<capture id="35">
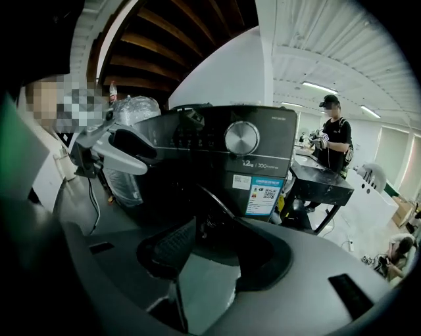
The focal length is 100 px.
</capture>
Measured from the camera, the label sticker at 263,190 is 20.8 cm away.
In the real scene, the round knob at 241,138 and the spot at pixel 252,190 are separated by 11.9 cm, point to point.
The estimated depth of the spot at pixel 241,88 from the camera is 118.3 cm.
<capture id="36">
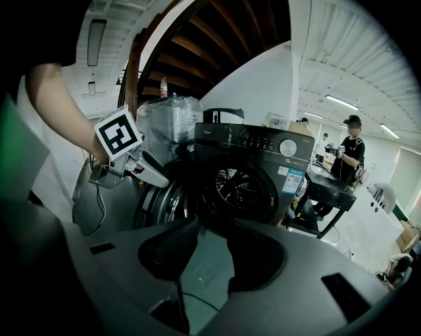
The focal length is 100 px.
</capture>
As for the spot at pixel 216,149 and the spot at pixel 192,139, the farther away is the spot at pixel 192,139.
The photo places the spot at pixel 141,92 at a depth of 100.6 cm.
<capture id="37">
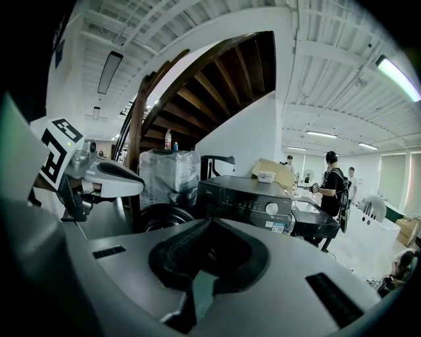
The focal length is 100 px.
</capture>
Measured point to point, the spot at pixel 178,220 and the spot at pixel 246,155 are 162.9 cm apart.
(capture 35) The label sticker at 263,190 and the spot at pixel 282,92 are 503.4 cm apart.
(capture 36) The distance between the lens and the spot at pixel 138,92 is 100.1 cm.
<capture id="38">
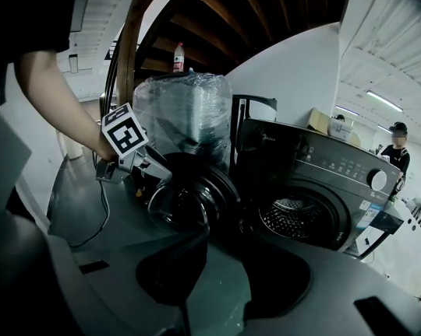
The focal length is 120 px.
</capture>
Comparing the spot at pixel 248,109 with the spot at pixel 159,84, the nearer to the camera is the spot at pixel 159,84.
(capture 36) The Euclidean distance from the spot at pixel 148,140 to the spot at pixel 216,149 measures 72.9 cm.
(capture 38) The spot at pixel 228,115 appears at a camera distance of 80.3 cm.
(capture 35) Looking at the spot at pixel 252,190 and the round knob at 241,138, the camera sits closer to the round knob at 241,138.
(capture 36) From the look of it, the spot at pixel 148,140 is 83.6 cm from the camera.
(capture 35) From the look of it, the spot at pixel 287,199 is 63.8 cm from the camera.
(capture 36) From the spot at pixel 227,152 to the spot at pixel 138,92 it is 161.4 cm.
